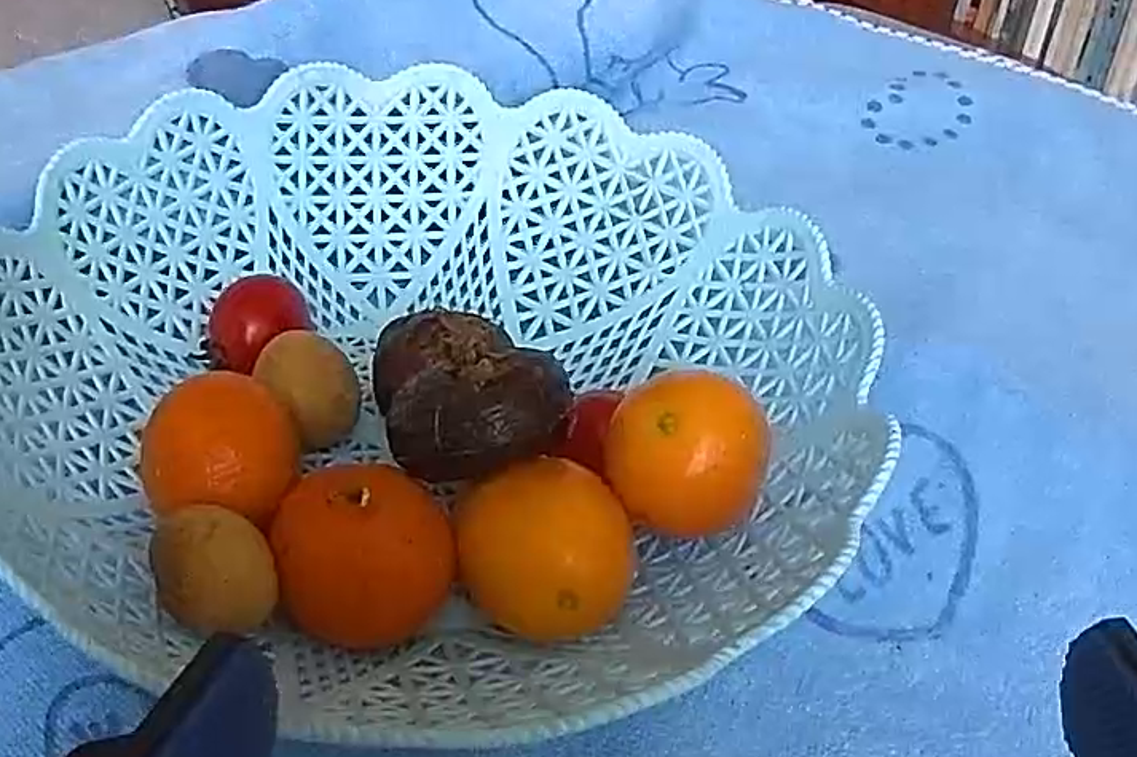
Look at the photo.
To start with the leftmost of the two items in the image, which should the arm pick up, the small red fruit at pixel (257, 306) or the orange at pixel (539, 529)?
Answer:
the small red fruit
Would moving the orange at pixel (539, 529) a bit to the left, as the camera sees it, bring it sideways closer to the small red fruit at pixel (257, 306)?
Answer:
yes
